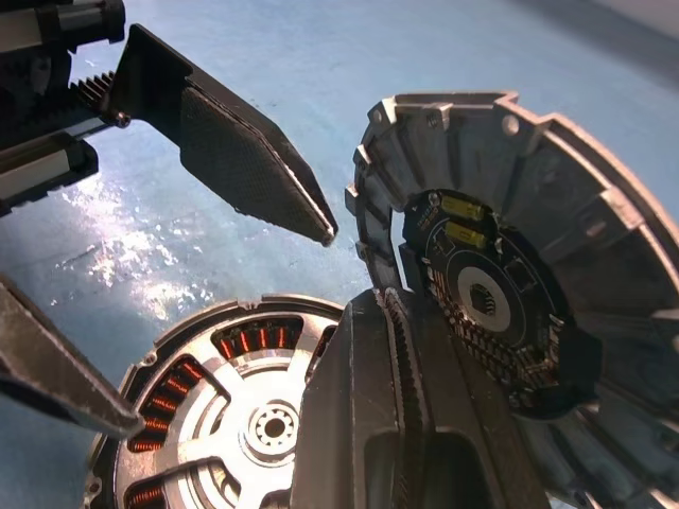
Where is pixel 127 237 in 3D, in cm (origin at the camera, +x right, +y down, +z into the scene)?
(-8.9, -0.8, 18.1)

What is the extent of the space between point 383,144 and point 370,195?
19mm

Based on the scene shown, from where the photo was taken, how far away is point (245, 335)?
0.133 metres

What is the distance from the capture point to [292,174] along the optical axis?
0.100 meters

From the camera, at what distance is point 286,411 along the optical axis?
11.6cm

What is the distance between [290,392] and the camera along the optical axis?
12.0cm

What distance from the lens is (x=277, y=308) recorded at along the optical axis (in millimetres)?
137

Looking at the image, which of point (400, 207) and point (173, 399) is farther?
point (173, 399)

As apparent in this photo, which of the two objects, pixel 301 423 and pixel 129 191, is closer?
pixel 301 423

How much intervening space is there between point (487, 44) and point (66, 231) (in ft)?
1.181

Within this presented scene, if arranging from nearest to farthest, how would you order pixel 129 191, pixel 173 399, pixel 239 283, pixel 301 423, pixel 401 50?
pixel 301 423 < pixel 173 399 < pixel 239 283 < pixel 129 191 < pixel 401 50

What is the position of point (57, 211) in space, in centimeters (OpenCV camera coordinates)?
(-12.2, -2.0, 18.4)

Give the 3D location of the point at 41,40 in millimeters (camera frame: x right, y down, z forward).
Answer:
(-64, -48, 91)

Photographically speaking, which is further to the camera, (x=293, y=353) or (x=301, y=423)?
(x=293, y=353)

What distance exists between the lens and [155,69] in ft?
0.372

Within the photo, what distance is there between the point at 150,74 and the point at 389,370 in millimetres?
103

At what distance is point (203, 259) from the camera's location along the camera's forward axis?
7.07 inches

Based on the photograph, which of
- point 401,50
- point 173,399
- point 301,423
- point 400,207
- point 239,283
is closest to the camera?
point 301,423

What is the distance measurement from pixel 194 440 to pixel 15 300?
6.3 cm

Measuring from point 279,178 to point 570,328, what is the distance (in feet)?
0.224

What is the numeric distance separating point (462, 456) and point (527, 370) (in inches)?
1.34

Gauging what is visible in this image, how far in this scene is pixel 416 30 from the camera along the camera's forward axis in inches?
14.21

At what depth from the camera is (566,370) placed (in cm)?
7.2
